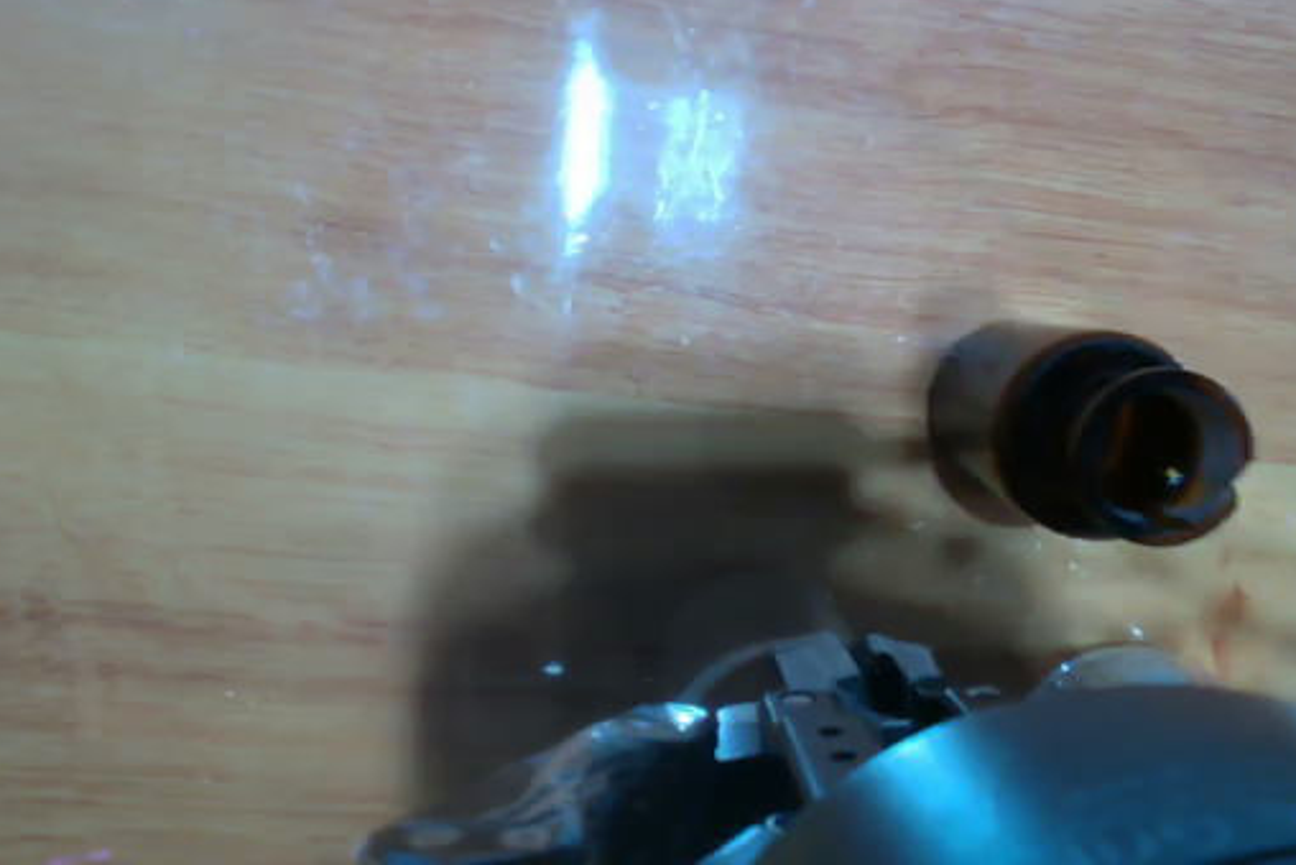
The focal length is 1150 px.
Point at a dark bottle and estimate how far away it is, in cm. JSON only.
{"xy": [1095, 432], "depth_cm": 26.8}
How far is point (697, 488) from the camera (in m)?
0.347
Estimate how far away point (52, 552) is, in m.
0.338
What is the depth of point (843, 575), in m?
0.351
